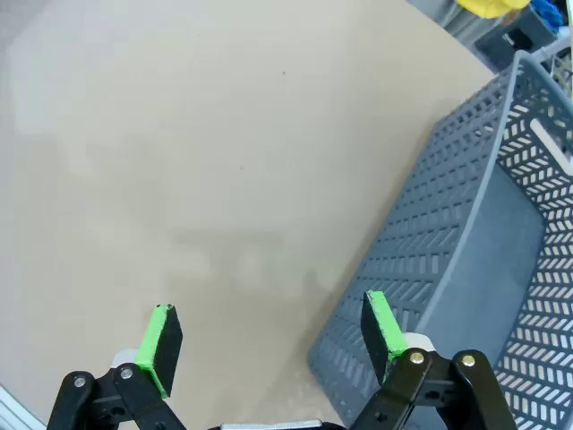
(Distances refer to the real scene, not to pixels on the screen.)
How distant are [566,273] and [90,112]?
19.33 inches

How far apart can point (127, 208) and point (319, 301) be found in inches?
6.66

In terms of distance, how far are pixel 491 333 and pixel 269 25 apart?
38.6 centimetres

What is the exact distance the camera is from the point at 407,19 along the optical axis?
12.34 inches

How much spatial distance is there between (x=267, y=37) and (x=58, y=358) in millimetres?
343

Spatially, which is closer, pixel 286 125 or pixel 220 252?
pixel 220 252

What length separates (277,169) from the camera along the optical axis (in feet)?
0.859

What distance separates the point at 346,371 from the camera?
177 mm

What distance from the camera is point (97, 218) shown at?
23.0 centimetres

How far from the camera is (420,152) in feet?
0.953

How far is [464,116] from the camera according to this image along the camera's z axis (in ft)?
0.756

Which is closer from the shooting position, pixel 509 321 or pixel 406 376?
pixel 406 376

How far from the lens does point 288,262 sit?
0.837 feet

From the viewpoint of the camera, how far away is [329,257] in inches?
10.31

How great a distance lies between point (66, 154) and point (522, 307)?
0.482 metres

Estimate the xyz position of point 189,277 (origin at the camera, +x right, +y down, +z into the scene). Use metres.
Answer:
(-0.074, 0.040, 0.239)

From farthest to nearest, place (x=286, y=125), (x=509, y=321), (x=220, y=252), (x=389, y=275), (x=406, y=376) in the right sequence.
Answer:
(x=509, y=321)
(x=286, y=125)
(x=220, y=252)
(x=389, y=275)
(x=406, y=376)

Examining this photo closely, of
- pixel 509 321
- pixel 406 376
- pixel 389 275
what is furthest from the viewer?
pixel 509 321

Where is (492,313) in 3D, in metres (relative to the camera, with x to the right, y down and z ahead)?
(0.217, 0.094, 0.286)

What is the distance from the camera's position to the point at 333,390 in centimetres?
18.2

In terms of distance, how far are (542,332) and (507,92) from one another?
0.239 meters

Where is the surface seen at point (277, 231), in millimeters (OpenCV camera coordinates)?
(-7, 6, 256)

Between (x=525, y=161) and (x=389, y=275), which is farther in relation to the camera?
(x=525, y=161)
